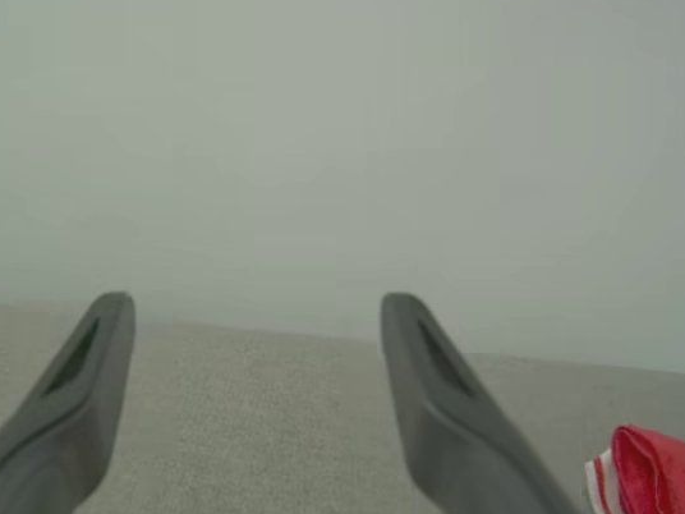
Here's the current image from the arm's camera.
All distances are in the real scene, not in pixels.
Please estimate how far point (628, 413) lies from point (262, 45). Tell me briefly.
Around 41.1 centimeters, point to point.
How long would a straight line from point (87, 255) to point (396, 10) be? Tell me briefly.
Estimated: 39.4 centimeters.
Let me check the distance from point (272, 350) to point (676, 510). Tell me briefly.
Estimated: 25.4 centimeters.
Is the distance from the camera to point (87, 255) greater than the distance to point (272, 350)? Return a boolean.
true
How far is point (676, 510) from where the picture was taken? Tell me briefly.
Approximately 26.9 centimeters.
